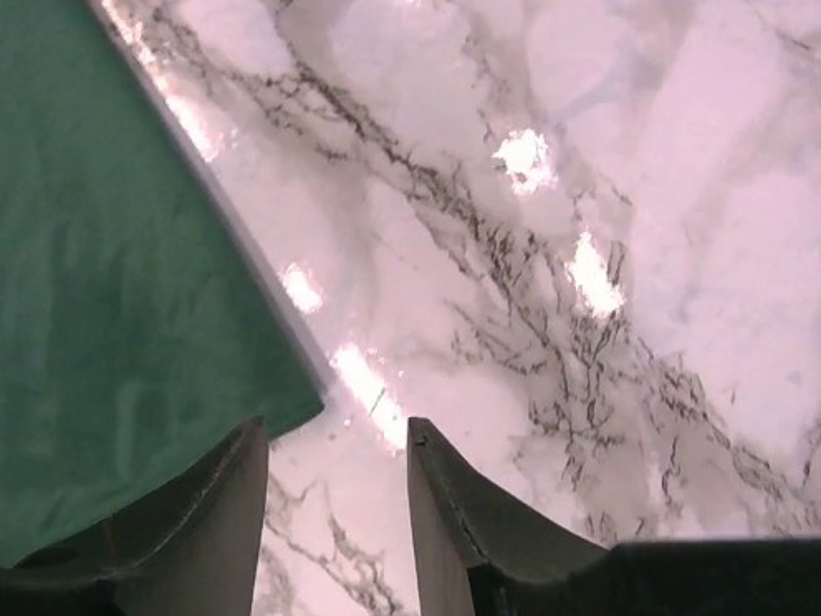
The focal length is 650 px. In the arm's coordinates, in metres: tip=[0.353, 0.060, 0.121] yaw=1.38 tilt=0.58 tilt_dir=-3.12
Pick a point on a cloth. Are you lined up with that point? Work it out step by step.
Cloth: at (53, 327)
Going straight down, the gripper lands at: (381, 315)
Error right in the picture ≈ -0.137 m
Error up in the picture ≈ -0.008 m
Picture right, in the arm's axes = (cos(yaw), sin(yaw)) = (cos(1.38), sin(1.38)) = (0.190, 0.982)
Picture up, in the arm's axes = (-sin(yaw), cos(yaw)) = (-0.982, 0.190)
Move = error right * picture right + error up * picture up = -0.137 * (0.190, 0.982) + (-0.008) * (-0.982, 0.190) = (-0.018, -0.136) m
Target = tip + move = (0.353, 0.060) + (-0.018, -0.136) = (0.335, -0.076) m
Length of the move = sqrt((-0.018)^2 + (-0.136)^2) = 0.137 m
Lined up (within 0.02 m)? 0.137 >= 0.02, so no
